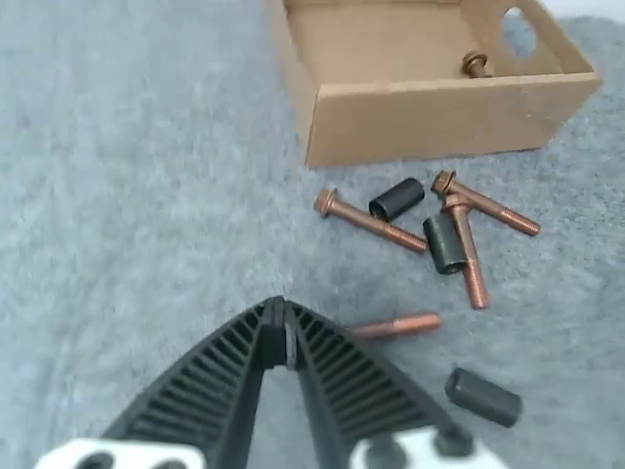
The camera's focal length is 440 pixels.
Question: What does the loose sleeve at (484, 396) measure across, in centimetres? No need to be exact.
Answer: about 2 cm

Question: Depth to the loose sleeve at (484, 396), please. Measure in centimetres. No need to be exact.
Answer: about 22 cm

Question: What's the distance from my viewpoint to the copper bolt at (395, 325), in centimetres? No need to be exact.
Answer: about 24 cm

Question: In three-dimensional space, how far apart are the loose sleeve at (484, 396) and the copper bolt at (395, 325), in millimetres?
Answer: about 55 mm

